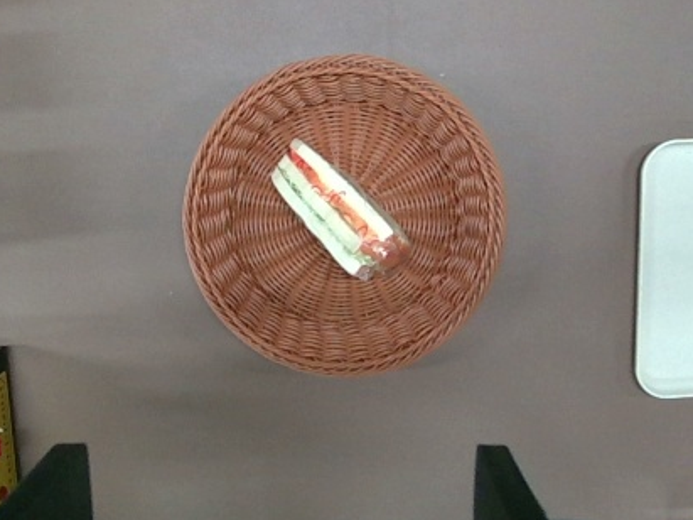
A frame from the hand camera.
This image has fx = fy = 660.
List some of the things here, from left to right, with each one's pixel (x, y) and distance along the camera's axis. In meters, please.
1. packaged bread: [366, 242]; 0.535 m
2. brown wicker basket: [398, 132]; 0.598 m

